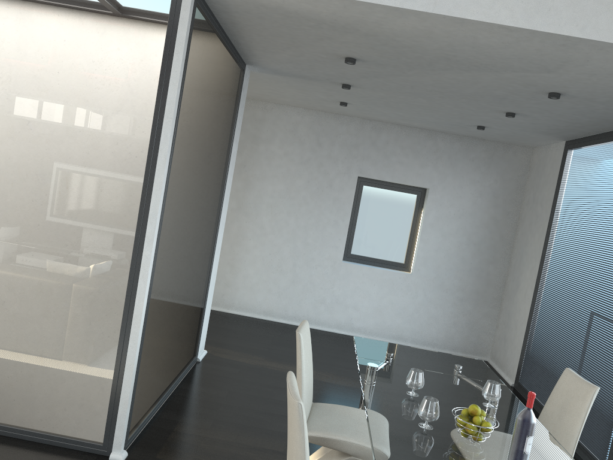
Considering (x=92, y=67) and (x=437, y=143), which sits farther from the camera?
(x=437, y=143)

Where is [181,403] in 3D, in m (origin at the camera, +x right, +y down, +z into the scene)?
(-0.93, 1.28, 3.92)

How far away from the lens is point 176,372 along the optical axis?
4.13 m

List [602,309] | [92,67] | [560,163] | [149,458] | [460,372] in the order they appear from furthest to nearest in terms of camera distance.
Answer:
[560,163] → [602,309] → [460,372] → [149,458] → [92,67]

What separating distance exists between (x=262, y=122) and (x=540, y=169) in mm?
3356

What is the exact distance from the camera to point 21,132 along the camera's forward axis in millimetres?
2967

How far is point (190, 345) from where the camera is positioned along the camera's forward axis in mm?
4481

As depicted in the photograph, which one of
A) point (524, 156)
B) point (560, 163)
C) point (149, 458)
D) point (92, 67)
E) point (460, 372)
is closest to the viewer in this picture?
point (92, 67)

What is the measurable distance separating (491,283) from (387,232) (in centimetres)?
144

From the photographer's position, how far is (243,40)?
3.86 m

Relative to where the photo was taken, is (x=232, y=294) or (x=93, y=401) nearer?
(x=93, y=401)

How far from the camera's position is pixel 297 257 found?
6.72m

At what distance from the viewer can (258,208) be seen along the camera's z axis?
264 inches

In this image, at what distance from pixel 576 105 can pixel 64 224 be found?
3671mm

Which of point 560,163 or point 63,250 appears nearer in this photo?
point 63,250

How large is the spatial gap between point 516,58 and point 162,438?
10.5 ft

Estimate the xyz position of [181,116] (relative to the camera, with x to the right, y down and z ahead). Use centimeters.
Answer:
(-73, -66, 308)

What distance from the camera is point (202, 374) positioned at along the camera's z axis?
180 inches

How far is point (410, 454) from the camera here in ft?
7.05

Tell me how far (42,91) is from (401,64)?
91.2 inches

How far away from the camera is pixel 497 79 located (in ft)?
12.2

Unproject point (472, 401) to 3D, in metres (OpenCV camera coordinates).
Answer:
(0.91, 0.94, 2.91)

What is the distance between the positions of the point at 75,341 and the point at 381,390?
1.74 metres
